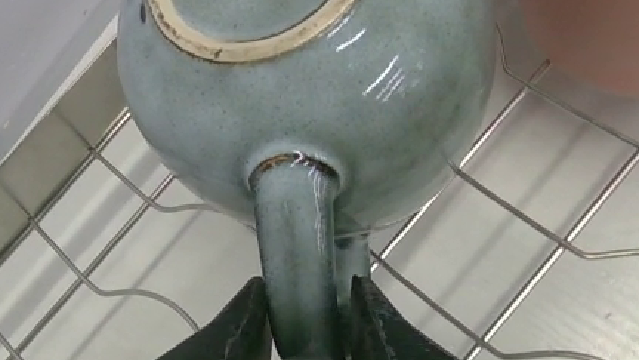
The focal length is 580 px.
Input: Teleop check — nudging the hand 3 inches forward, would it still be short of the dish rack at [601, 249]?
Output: no
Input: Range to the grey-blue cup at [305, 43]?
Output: I'd estimate 4.6 inches.
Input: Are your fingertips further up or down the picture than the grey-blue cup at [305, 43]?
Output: In the picture, the fingertips appear further down.
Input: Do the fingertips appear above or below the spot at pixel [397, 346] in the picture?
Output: The fingertips appear above the spot at pixel [397, 346] in the picture.
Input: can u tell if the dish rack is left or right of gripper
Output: The dish rack? right.
